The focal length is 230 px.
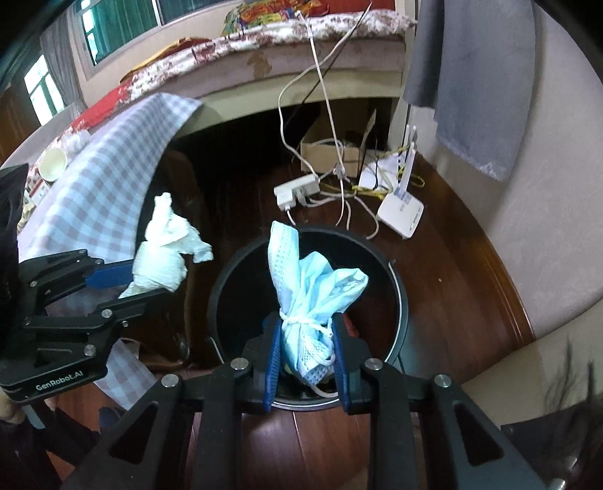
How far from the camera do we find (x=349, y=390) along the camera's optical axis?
0.068 metres

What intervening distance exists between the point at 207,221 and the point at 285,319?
0.670 meters

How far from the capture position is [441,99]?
272mm

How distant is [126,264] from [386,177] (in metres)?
0.722

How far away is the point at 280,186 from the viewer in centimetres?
66.6

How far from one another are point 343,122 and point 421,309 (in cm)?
71.2

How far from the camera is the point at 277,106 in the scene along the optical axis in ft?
1.796

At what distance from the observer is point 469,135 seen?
24.9 cm

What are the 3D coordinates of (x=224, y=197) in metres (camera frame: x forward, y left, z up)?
(0.747, 0.279, 0.217)

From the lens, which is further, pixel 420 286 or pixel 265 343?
pixel 420 286

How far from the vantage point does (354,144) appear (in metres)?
0.742

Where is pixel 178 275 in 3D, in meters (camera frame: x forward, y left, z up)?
(0.133, 0.081, -0.010)

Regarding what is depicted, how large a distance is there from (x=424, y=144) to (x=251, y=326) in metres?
0.745

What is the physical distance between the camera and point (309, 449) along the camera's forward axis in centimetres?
34.8

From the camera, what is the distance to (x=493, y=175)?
0.800ft

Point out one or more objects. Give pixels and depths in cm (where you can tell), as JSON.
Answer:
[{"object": "power strip", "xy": [296, 192], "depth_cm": 65.3}, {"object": "paper cup", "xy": [52, 167]}, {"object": "towel", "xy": [166, 245], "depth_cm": 12.8}, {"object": "bunched blue face mask", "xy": [312, 279], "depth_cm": 11.1}, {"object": "white router", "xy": [401, 211], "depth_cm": 58.4}, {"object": "bed", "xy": [264, 49]}]

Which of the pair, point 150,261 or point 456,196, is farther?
point 456,196

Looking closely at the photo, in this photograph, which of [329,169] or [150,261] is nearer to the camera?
[150,261]
